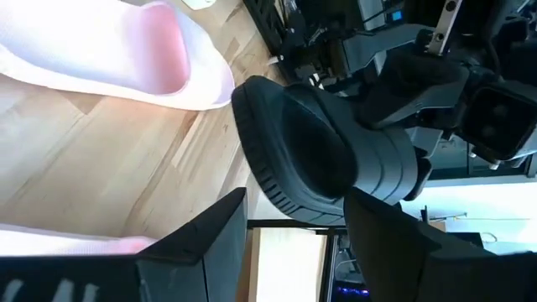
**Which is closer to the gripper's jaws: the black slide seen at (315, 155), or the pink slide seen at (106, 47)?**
black slide

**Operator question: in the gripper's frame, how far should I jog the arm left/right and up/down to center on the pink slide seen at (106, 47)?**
6.2 inches left / 2.3 inches up

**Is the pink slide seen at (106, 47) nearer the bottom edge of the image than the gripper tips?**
no

